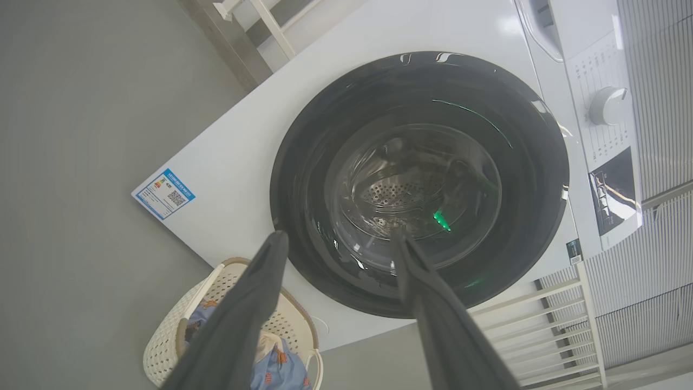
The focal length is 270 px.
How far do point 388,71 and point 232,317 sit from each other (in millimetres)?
362

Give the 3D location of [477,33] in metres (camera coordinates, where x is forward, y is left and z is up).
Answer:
(0.350, -0.175, 0.235)

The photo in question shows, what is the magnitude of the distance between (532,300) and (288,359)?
1885 millimetres

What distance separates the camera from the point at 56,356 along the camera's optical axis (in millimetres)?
333

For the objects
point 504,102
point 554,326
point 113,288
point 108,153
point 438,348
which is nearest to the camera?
point 438,348

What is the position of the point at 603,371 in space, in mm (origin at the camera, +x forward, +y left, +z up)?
(2052, -2086, -1336)

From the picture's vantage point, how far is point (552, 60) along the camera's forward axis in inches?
14.22

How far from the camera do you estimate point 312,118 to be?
0.386 meters

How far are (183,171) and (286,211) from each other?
0.203 metres

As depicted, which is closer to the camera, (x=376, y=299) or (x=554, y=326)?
(x=376, y=299)

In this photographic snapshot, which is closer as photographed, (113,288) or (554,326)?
(113,288)

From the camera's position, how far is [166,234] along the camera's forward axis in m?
0.556

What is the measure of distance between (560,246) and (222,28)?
1.386 metres

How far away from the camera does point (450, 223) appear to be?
52.5 cm

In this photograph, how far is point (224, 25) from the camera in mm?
1117

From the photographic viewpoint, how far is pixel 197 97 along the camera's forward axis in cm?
86.4

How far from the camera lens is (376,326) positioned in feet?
2.166

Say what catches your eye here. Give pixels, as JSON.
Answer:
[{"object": "pale ribbed panel", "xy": [657, 82]}]
